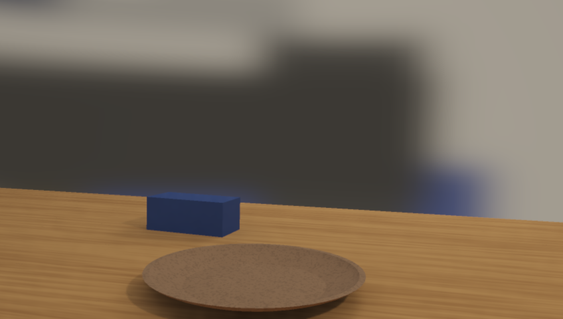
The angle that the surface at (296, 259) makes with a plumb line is 68°.
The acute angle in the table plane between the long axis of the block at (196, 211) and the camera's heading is 72°.
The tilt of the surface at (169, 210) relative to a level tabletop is 90°.
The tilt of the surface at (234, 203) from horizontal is 89°.
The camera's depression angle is 4°.
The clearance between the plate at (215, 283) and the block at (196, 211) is 84 millimeters.
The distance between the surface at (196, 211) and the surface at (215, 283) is 173 millimeters.
